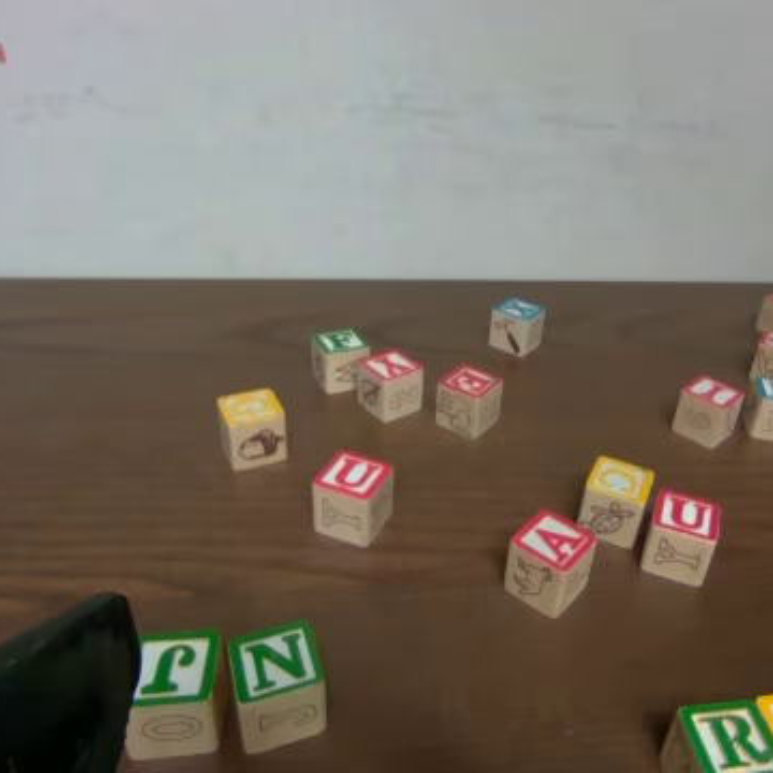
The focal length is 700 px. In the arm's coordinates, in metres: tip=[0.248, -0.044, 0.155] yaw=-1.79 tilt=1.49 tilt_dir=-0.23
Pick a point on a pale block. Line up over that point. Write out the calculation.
Pale block: at (552, 546)
Going straight down, the gripper lands: below the picture
Offset right in the picture ≈ 0.049 m
Offset up in the picture ≈ 0.163 m
Picture right, in the arm's axes = (cos(yaw), sin(yaw)) = (cos(-1.79), sin(-1.79)) = (-0.217, -0.976)
Picture up, in the arm's axes = (-sin(yaw), cos(yaw)) = (0.976, -0.217)
Move = offset right × picture right + offset up × picture up = 0.049 × (-0.217, -0.976) + 0.163 × (0.976, -0.217) = (0.148, -0.083) m
Target = tip + move = (0.248, -0.044) + (0.148, -0.083) = (0.396, -0.127) m
Length of the move = √(0.148² + (-0.083)²) = 0.170 m
Lined up to begin with (within 0.02 m)? 0.170 ≥ 0.02, so no
